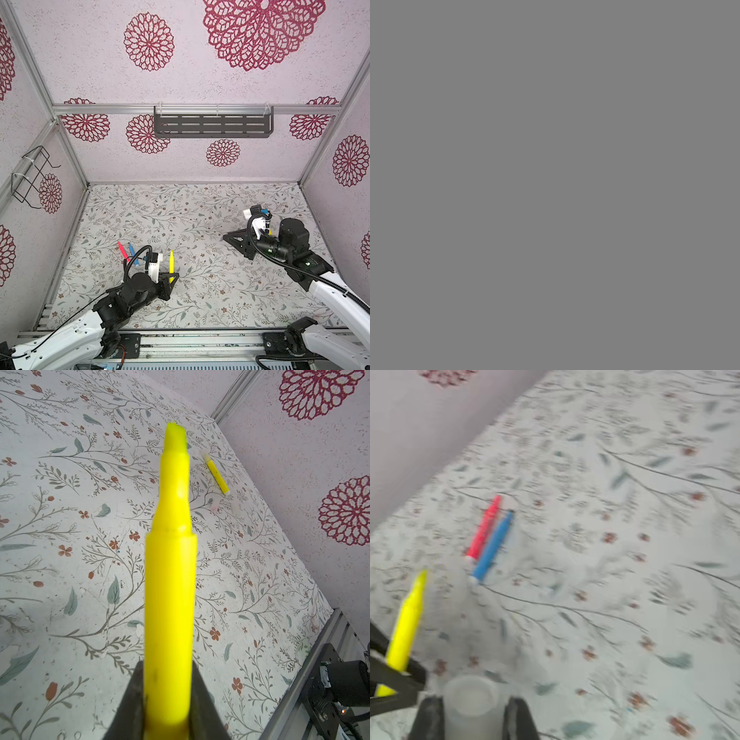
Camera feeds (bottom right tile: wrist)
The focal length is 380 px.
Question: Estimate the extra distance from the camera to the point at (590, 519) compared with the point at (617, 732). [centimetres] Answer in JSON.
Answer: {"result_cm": 14.5}

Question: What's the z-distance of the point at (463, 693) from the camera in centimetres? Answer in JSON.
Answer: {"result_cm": 9.4}

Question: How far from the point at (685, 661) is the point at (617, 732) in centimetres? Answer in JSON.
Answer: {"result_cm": 8.2}

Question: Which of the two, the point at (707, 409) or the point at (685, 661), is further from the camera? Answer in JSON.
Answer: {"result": "point at (707, 409)"}

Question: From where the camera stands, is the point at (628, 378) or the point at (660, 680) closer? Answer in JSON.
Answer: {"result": "point at (660, 680)"}

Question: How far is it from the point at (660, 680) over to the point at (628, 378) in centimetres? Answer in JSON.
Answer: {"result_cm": 47.8}

